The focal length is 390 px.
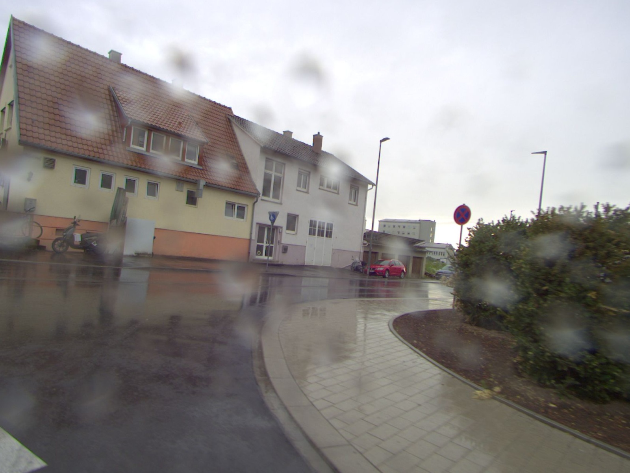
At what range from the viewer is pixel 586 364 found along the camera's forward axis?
467cm

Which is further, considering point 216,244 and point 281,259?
point 281,259

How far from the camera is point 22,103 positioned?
1528 centimetres

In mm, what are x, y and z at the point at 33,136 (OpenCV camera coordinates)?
(-10957, -3751, 14744)

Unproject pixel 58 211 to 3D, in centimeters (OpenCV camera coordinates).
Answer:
(-1053, -98, 1555)

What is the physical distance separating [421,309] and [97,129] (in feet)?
51.6

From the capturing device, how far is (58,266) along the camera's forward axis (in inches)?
554

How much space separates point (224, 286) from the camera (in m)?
21.9

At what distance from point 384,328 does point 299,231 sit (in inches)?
734

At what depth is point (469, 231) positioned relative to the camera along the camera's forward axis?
32.4 ft

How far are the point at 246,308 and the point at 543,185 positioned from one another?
1801cm

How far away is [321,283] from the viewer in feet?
93.2

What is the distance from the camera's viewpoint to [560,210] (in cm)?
565

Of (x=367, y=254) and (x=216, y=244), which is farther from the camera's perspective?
(x=367, y=254)

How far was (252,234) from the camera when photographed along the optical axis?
23.3m

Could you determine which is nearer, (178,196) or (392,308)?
(392,308)

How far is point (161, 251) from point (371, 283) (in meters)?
16.0

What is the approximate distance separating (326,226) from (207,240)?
10160mm

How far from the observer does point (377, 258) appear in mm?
34587

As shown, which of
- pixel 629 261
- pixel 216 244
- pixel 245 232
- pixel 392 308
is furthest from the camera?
pixel 245 232

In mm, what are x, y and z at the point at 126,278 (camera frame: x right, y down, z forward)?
(-8194, 1747, 16554)

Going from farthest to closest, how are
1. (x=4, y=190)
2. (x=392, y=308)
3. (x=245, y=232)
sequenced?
(x=245, y=232) → (x=4, y=190) → (x=392, y=308)

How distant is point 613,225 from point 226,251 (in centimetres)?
1916
